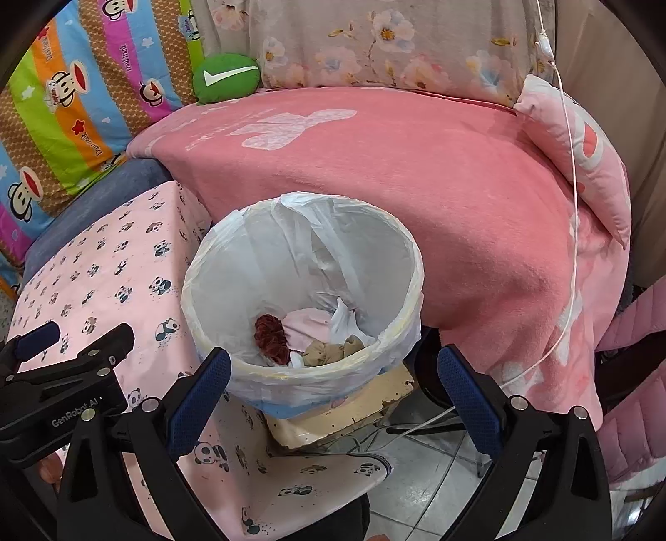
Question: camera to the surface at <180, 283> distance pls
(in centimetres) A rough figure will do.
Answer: 28 centimetres.

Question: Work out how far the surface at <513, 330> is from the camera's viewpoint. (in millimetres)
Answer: 249 millimetres.

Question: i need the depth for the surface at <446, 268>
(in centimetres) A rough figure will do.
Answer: 28 centimetres.

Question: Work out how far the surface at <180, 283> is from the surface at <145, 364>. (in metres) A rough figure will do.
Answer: 0.12 metres.

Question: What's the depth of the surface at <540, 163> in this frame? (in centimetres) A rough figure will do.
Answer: 34 centimetres.

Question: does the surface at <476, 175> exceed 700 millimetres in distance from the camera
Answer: No.

